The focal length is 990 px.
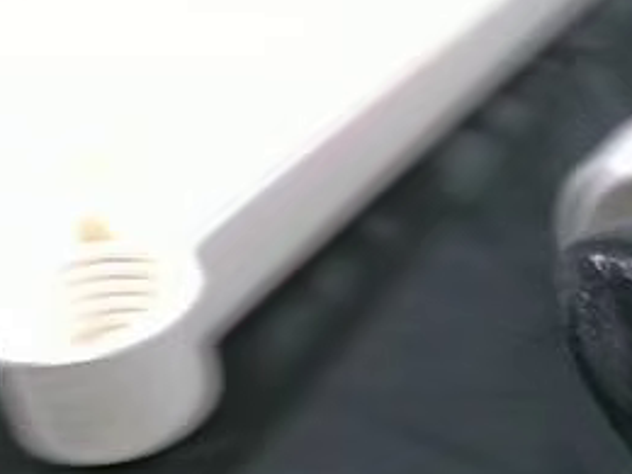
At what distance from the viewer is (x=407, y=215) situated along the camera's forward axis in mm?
352

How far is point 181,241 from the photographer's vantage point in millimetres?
292

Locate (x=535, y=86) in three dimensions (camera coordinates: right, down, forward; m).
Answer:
(0.097, -0.068, 0.456)

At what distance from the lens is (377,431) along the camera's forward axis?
0.815 ft

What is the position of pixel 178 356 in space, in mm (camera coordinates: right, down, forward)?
(-36, 31, 252)

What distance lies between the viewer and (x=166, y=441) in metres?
0.24

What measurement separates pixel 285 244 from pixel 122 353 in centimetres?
9.9

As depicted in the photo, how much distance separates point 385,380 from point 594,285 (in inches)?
6.92

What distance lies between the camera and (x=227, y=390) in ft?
0.86

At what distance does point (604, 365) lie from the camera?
3.75 inches

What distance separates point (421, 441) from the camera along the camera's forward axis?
245 mm

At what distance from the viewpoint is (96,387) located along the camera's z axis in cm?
23.6

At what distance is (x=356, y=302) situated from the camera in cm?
30.3

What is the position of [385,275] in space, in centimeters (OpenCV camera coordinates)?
(2.1, 1.2, 31.6)
